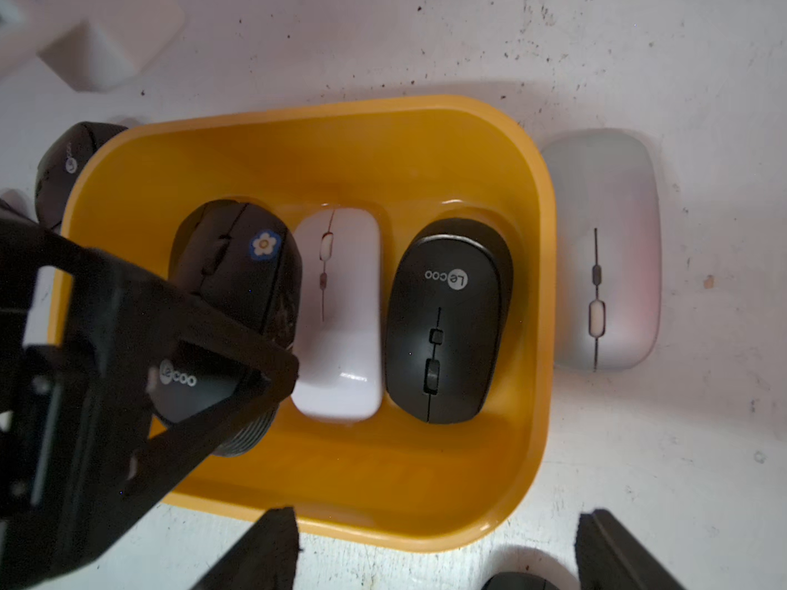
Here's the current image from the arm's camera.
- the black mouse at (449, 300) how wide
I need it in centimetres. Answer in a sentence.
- The physical width of the black mouse at (449, 300) comes out to 5.8 cm.
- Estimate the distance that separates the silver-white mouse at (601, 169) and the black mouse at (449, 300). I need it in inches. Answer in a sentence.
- The segment joining the silver-white mouse at (601, 169) and the black mouse at (449, 300) has a length of 3.8 in.
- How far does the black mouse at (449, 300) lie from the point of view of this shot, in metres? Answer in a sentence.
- From where the picture was taken, the black mouse at (449, 300) is about 0.178 m away.
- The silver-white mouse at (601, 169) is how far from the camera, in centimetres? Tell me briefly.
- The silver-white mouse at (601, 169) sits 18.5 cm from the camera.
